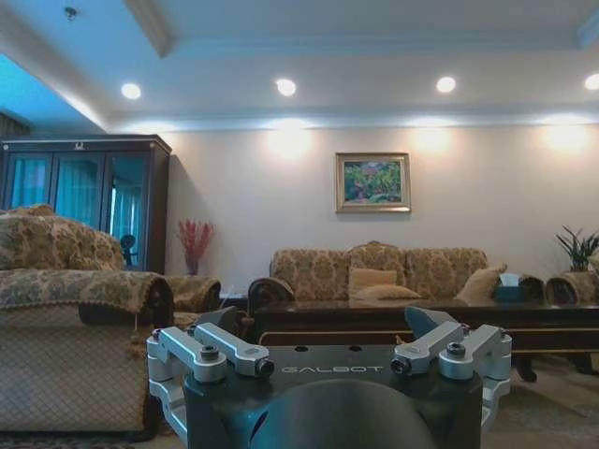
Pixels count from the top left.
camera depth of point (x=416, y=164): 4.04 meters
camera depth of point (x=143, y=221): 3.58 meters
camera depth of point (x=357, y=208): 3.97 meters
camera depth of point (x=345, y=93): 3.84 meters
camera depth of point (x=531, y=341): 1.65 meters
camera depth of point (x=119, y=369): 1.51 meters
point (x=143, y=221) / point (x=531, y=341) distance: 3.26 meters
point (x=416, y=164)–point (x=119, y=369) distance: 3.47 meters
